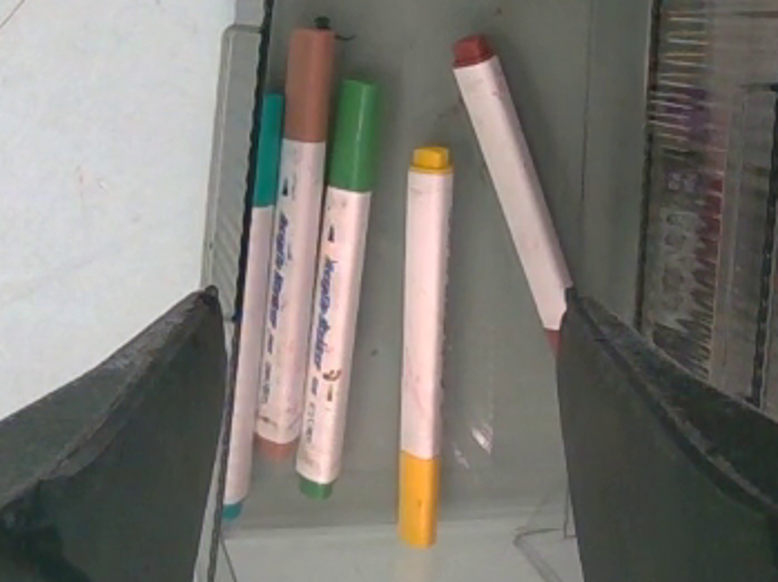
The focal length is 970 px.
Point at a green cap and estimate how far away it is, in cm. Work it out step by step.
Position in the image: (355, 121)
Endpoints: (350, 190), (355, 80)
Apparent size = sqrt((355 - 350)**2 + (190 - 80)**2) = 110 px
Actual size ~ 3.0 cm
Depth = focal length * actual size / apparent size = 970 * 3.0 / 110 = 26.5 cm
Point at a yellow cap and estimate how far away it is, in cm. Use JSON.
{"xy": [415, 469], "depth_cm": 29.7}
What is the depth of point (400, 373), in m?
0.300
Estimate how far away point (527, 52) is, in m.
0.293
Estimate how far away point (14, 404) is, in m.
0.267
